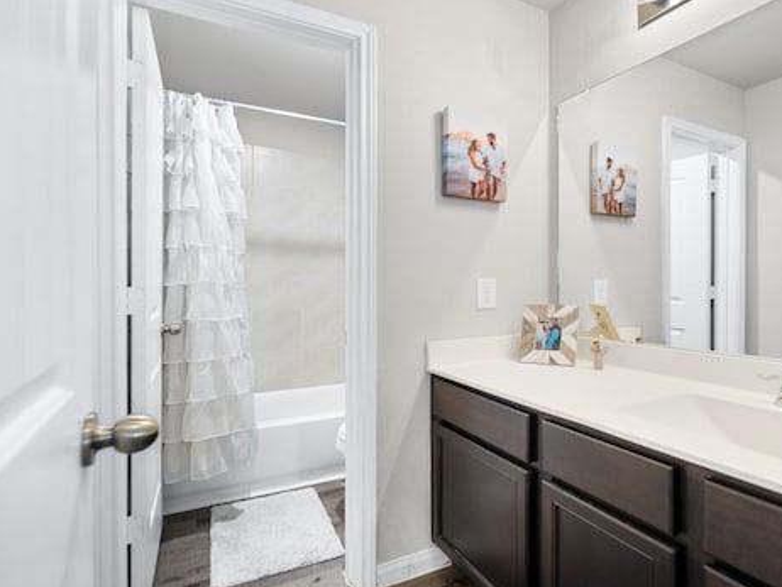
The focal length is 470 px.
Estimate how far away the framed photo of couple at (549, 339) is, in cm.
194.7
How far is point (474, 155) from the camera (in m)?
1.940
